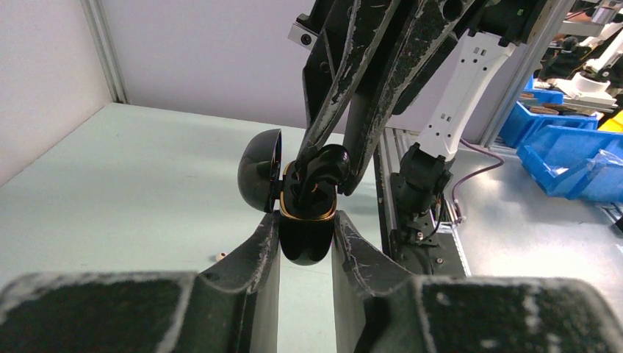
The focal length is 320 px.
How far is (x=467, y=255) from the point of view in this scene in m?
0.572

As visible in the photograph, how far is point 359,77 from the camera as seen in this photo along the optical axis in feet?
0.389

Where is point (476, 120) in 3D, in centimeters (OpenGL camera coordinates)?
(44.0, 15.1, -85.2)

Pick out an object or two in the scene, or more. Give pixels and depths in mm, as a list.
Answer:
- black case (303, 246): 98 mm
- black bud (327, 163): 115 mm

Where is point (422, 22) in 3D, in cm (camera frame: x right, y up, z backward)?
(4.2, 5.9, -12.0)

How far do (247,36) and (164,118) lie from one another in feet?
0.973

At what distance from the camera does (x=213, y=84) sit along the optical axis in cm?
84.8

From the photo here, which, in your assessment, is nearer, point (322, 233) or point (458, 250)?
point (322, 233)

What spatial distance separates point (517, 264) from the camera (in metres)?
0.569

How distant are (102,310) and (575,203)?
93.8 centimetres

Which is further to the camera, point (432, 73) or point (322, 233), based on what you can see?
point (432, 73)

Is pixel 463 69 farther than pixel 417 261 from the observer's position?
No

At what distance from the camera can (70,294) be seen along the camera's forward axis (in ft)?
0.110

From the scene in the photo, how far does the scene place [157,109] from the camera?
835 mm

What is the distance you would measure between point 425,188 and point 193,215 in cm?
42.3

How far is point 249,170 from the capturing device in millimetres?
117

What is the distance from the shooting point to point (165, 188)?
0.619 m

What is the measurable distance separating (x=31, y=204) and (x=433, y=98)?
895 mm
